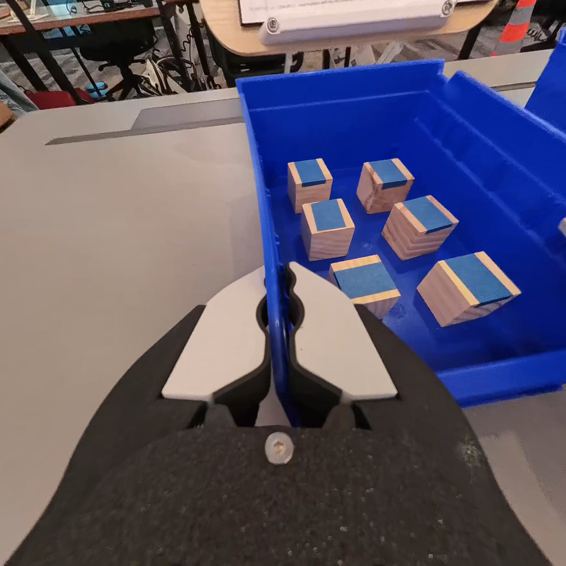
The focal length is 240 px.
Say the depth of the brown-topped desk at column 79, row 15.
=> It's about 59.6 inches away.
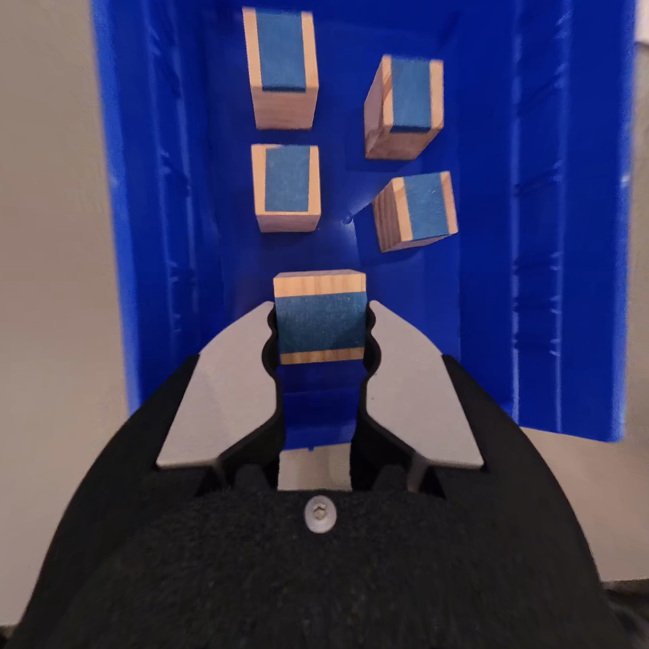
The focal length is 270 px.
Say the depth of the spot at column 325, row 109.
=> It's about 7.7 inches away.
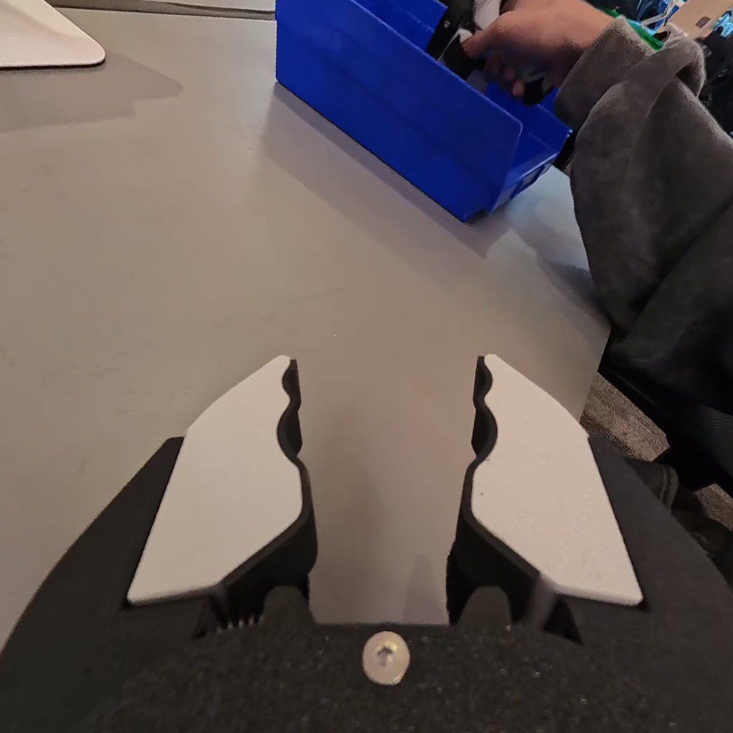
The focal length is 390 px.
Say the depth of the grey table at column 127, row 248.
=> It's about 9.8 inches away.
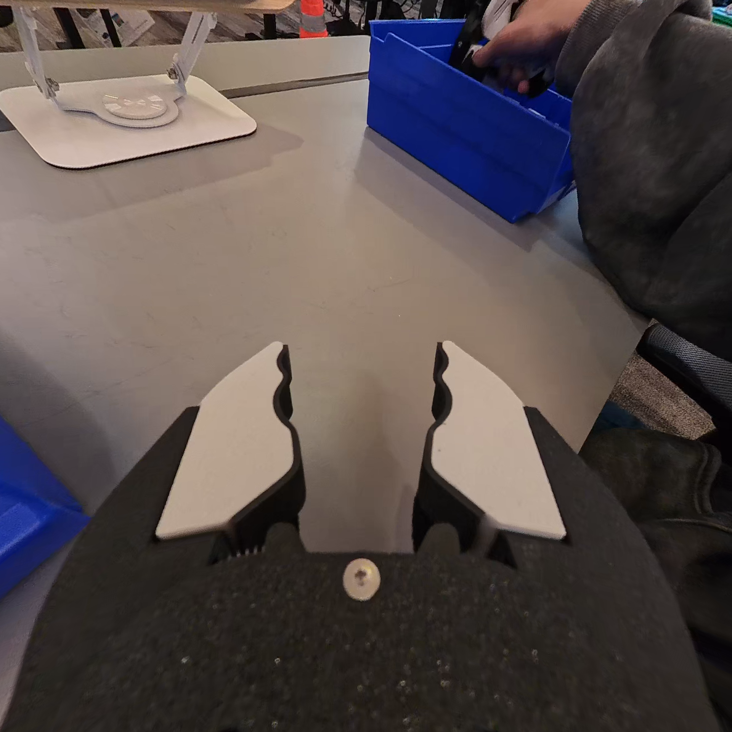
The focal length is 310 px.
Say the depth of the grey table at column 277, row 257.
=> It's about 11.1 inches away.
